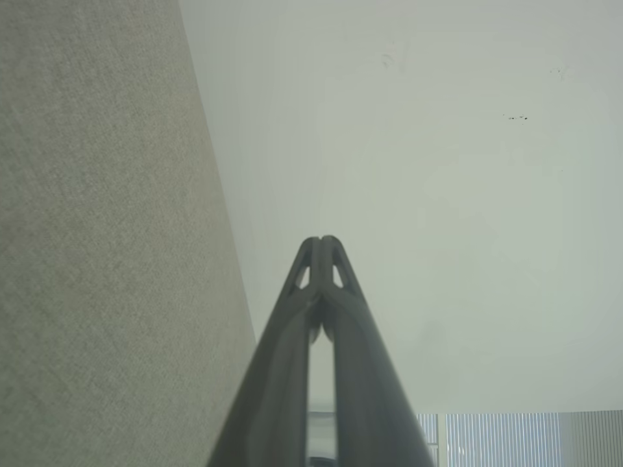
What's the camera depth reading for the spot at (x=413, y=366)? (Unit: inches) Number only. 41.8
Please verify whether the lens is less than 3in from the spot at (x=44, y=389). No
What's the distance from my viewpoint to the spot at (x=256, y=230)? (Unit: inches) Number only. 29.1
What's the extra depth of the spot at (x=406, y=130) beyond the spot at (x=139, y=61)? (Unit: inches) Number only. 13.8
